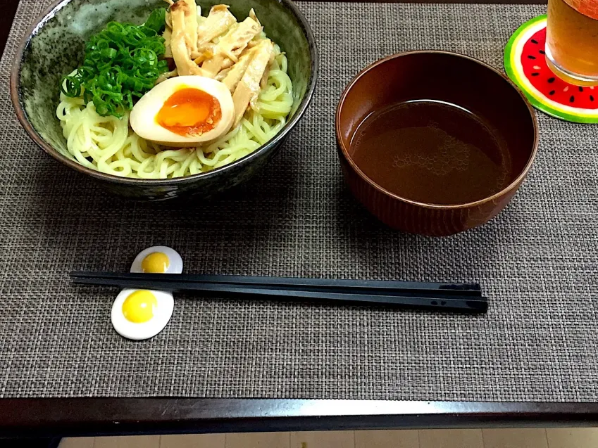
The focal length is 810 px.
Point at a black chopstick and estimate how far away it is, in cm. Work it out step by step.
Location: (296, 294)
Edges: (71, 274), (485, 305)
Size in pixels = sqrt((485 - 71)^2 + (305 - 274)^2) = 415 px
Actual size: about 23.0 cm
Depth = focal length * actual size / size in pixels = 810 * 23.0 / 415 = 44.9 cm
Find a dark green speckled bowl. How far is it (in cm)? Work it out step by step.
Location: (135, 7)
Edges: (13, 77), (310, 32)
Size in pixels = sqrt((310 - 13)^2 + (77 - 32)^2) = 300 px
Actual size: about 17.9 cm
Depth = focal length * actual size / size in pixels = 810 * 17.9 / 300 = 48.3 cm
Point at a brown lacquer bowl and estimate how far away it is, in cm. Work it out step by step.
Location: (434, 143)
Edges: (336, 126), (534, 156)
Size in pixels = sqrt((534 - 336)^2 + (156 - 126)^2) = 200 px
Actual size: about 11.8 cm
Depth = focal length * actual size / size in pixels = 810 * 11.8 / 200 = 47.8 cm
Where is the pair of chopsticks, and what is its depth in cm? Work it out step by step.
Location: (304, 290)
Edges: (70, 276), (487, 299)
Size in pixels = sqrt((487 - 70)^2 + (299 - 276)^2) = 418 px
Actual size: about 23.2 cm
Depth = focal length * actual size / size in pixels = 810 * 23.2 / 418 = 45.0 cm
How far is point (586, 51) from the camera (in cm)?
51.9
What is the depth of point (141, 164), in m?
0.47
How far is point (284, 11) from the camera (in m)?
0.49
